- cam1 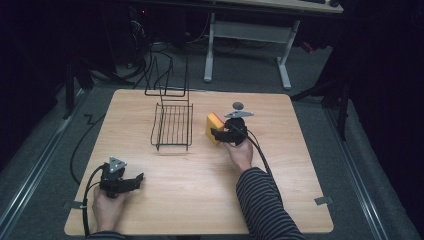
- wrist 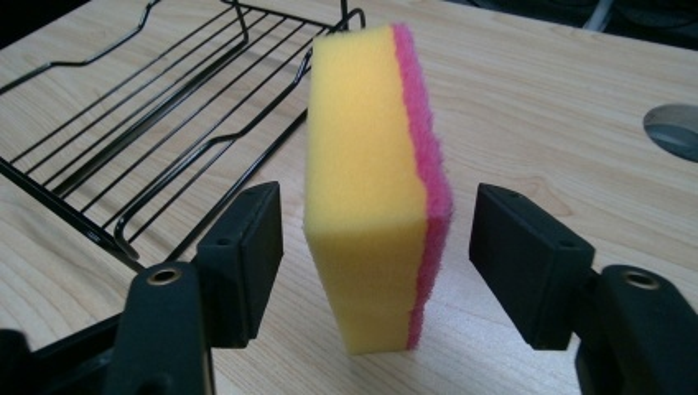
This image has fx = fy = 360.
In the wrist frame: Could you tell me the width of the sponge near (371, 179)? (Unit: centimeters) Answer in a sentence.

The estimated width of the sponge near (371, 179) is 2.9 cm.

